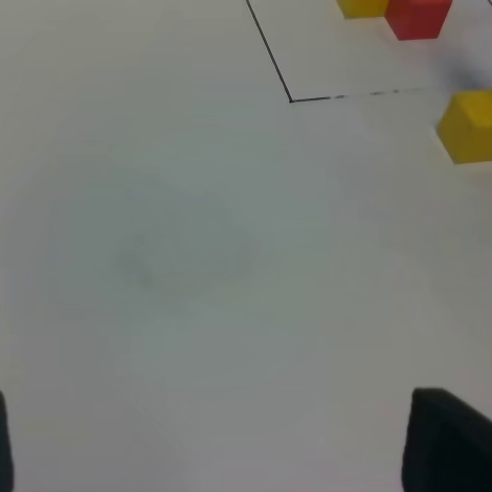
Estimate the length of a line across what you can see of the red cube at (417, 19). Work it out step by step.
Actual size ≈ 5.2 cm
Opposite edges: (386, 19), (444, 19)
Size in pixels = 444 - 386 = 58 px
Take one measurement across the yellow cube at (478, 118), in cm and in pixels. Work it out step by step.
Actual size ≈ 5.4 cm
Opposite edges: (476, 91), (482, 161)
Size in pixels = √((482 - 476)² + (161 - 91)²) = 70 px
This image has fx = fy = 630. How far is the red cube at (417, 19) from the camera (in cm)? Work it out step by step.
Distance from the camera = focal length × actual size / size in pixels = 630 × 5.2 / 58 = 56.5 cm
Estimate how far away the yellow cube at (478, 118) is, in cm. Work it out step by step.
Distance from the camera = focal length × actual size / size in pixels = 630 × 5.4 / 70 = 48.6 cm
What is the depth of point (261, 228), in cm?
46.0
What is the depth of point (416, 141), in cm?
51.9
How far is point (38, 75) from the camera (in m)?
0.554
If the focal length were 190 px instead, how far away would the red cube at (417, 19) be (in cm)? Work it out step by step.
Distance from the camera = focal length × actual size / size in pixels = 190 × 5.2 / 58 = 17.0 cm
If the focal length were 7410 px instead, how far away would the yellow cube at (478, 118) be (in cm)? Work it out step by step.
Distance from the camera = focal length × actual size / size in pixels = 7410 × 5.4 / 70 = 571.6 cm
